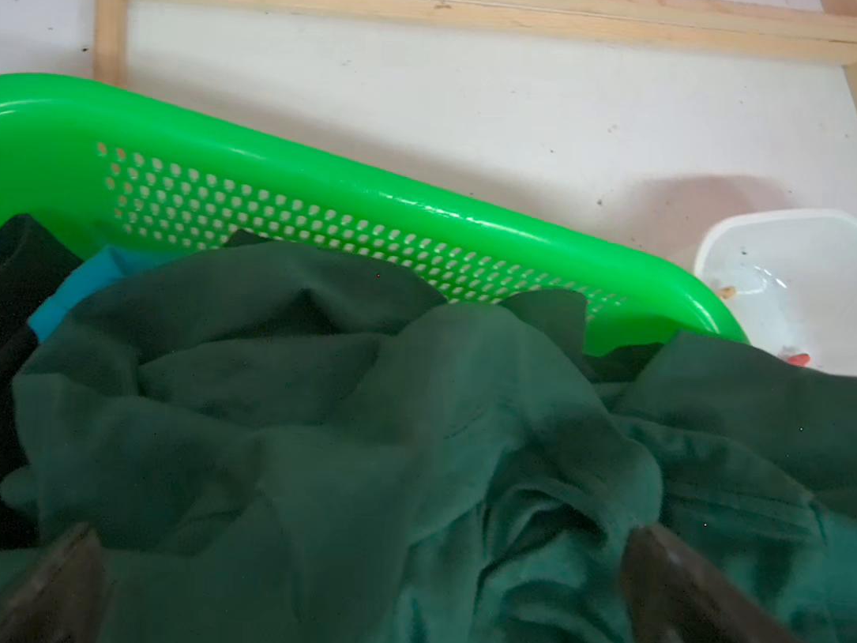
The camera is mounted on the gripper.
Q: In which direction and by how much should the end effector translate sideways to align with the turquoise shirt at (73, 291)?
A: 11.1 cm left
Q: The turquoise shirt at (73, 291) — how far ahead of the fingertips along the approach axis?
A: 11.7 cm
